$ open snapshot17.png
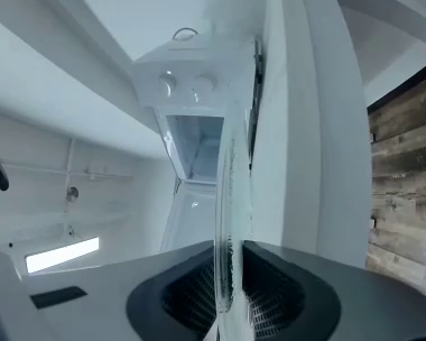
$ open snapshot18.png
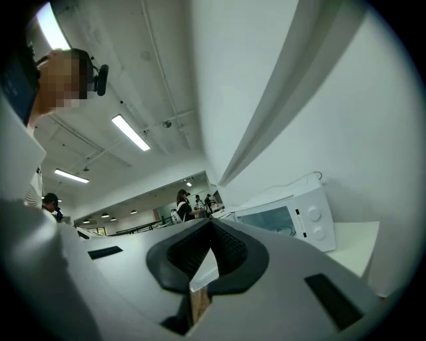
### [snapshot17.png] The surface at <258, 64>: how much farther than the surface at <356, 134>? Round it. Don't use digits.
sixteen centimetres

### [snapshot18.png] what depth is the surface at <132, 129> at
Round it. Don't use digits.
one hundred fifty-nine centimetres

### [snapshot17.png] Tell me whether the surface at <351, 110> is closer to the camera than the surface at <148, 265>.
no

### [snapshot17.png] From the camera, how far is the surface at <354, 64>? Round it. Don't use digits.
ten centimetres

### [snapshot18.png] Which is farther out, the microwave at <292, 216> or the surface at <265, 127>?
the surface at <265, 127>

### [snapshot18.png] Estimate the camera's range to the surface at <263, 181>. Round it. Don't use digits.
one hundred centimetres

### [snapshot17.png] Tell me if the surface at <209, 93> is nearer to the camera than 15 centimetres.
no

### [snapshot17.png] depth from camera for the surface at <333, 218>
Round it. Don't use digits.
ten centimetres

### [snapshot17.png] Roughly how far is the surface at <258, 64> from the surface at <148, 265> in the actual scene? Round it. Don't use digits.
thirty-two centimetres

